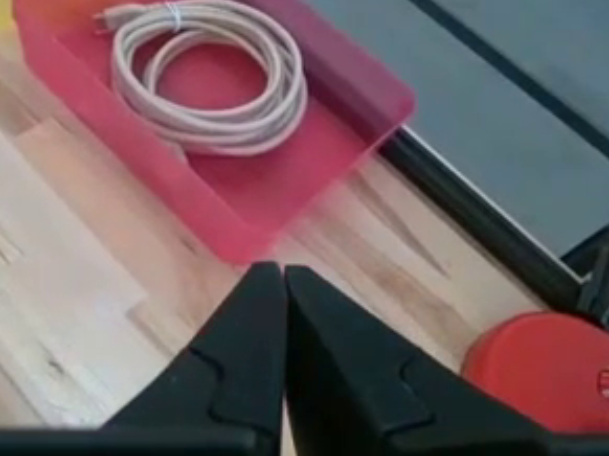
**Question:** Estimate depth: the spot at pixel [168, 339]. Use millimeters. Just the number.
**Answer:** 430

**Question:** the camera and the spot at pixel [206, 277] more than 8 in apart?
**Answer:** yes

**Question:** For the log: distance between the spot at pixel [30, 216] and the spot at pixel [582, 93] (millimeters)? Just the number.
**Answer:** 2020

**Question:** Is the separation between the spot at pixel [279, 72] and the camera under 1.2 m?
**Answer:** yes

